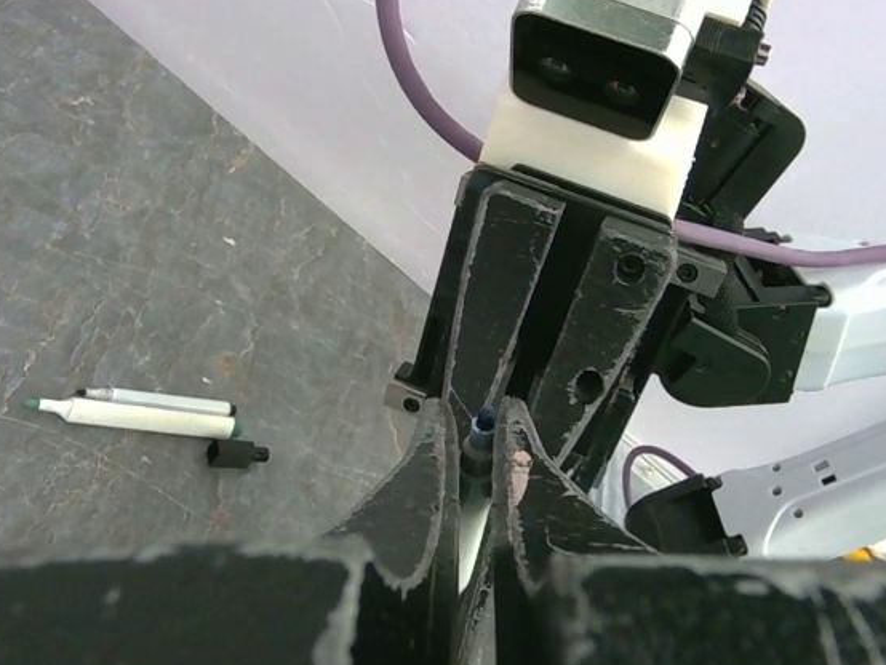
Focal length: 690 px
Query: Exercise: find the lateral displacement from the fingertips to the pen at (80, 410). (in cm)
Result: Roughly 20cm to the left.
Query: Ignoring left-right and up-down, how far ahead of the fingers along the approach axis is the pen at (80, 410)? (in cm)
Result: Approximately 11cm.
